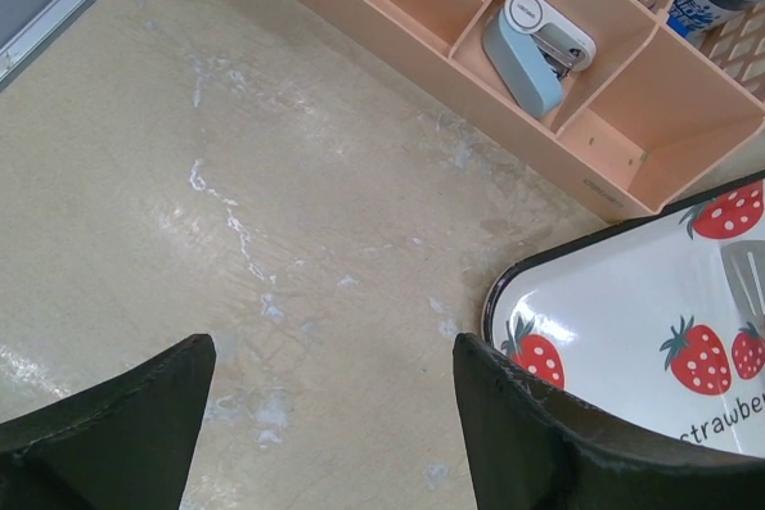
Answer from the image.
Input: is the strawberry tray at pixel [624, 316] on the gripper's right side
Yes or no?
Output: yes
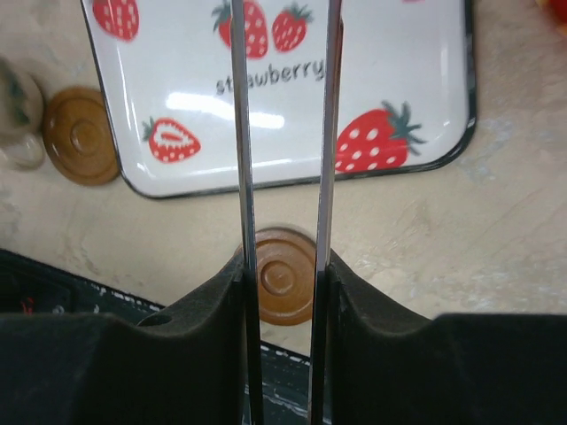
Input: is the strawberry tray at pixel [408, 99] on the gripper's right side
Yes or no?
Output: yes
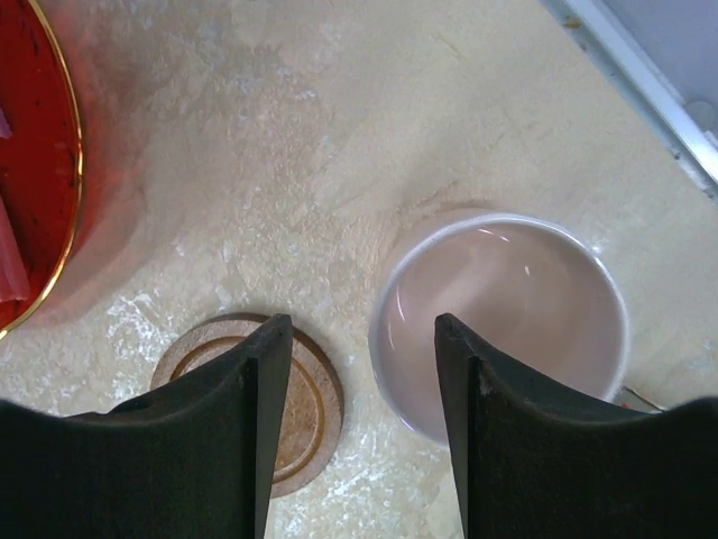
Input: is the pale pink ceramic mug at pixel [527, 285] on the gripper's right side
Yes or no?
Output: yes
